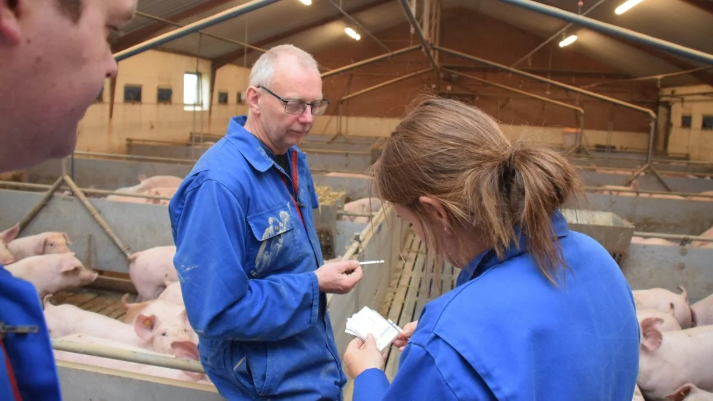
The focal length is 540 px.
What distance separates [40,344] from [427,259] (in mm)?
1058

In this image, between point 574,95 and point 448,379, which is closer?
point 448,379

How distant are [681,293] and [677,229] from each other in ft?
8.03

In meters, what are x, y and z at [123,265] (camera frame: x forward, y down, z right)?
(4.63, 0.56, -1.99)

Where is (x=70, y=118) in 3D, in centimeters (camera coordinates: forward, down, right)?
(57, -9, -30)

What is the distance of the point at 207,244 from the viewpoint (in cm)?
135

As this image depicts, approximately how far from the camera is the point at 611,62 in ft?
48.8

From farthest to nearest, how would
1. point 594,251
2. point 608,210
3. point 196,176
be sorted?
point 608,210
point 196,176
point 594,251

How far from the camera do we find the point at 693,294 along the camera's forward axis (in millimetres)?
4086

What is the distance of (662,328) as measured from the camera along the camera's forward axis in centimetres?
355

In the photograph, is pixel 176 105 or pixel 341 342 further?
pixel 176 105

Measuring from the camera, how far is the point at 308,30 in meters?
13.4

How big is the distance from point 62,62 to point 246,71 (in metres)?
15.4

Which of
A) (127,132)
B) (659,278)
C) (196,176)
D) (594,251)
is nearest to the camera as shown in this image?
(594,251)

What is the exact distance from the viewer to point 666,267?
13.5 ft

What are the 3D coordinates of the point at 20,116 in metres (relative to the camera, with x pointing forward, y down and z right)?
(0.52, -0.08, -0.32)

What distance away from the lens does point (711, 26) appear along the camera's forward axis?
8.01 m

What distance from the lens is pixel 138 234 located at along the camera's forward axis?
4543 millimetres

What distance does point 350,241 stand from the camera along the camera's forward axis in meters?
4.33

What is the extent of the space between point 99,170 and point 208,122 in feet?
19.8

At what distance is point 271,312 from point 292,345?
18 centimetres

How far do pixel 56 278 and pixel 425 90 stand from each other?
146 inches

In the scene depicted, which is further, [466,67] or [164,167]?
[466,67]
